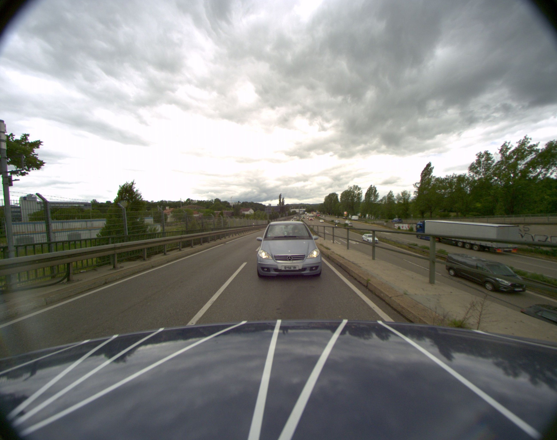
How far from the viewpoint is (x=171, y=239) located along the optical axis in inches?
423

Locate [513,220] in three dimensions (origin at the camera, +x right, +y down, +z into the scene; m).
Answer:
(41.51, -0.31, 34.65)

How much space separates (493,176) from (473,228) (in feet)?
99.6

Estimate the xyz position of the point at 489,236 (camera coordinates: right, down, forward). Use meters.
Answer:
(29.05, 1.96, 27.09)

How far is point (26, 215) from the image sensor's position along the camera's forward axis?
4791 mm

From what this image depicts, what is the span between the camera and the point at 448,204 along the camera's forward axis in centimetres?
4704

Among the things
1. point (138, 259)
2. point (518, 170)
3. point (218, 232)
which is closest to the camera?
point (138, 259)

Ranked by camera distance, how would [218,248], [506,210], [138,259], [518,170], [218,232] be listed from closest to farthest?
1. [138,259]
2. [218,248]
3. [218,232]
4. [518,170]
5. [506,210]

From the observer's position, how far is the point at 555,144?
36379 millimetres

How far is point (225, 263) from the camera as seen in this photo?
8138 mm

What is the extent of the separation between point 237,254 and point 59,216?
257 inches

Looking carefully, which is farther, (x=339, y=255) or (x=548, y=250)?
(x=548, y=250)

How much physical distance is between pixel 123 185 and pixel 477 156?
67.2m

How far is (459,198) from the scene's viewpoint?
47.0 meters

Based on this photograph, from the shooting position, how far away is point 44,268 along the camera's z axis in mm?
4329

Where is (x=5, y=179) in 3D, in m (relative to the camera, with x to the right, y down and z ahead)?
(-5.71, -0.89, 4.08)

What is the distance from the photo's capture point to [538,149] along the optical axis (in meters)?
37.4

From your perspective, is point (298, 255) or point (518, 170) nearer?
point (298, 255)

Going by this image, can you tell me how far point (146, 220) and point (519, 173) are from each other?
61.9 m

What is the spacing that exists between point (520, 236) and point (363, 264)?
3239cm

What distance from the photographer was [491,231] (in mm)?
26728

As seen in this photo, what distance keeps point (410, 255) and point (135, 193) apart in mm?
30882

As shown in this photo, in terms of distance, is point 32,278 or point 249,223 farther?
point 249,223
